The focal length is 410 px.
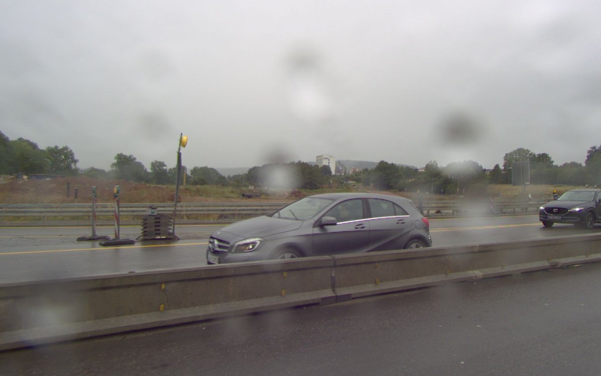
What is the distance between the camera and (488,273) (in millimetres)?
7336

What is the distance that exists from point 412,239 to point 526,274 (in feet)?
7.33

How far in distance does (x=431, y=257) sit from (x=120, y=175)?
79838 millimetres

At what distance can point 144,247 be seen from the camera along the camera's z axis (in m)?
11.7

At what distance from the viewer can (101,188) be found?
65.0m

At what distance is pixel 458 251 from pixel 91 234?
9777 millimetres

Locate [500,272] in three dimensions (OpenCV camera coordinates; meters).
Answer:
(3.57, 1.45, 7.30)

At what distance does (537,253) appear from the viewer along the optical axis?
8084 mm

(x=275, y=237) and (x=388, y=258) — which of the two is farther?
(x=275, y=237)

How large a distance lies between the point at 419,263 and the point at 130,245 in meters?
7.06

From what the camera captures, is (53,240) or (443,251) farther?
(53,240)

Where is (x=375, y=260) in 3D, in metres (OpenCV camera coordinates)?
(1.07, 1.01, 5.90)

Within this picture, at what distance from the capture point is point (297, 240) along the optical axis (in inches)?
250

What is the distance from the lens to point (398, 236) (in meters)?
7.41

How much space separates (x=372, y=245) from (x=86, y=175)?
7704 cm

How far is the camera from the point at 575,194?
17207 mm

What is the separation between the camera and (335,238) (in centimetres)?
668

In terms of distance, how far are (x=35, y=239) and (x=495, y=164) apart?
2403 centimetres

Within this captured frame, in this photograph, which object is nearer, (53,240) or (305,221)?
(305,221)

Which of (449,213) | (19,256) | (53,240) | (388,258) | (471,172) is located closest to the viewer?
(388,258)

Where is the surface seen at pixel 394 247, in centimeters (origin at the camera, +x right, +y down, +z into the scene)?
(141, 86, 615)

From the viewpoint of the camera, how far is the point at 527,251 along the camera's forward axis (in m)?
7.94

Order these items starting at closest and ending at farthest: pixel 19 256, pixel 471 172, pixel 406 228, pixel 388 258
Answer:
1. pixel 388 258
2. pixel 406 228
3. pixel 19 256
4. pixel 471 172
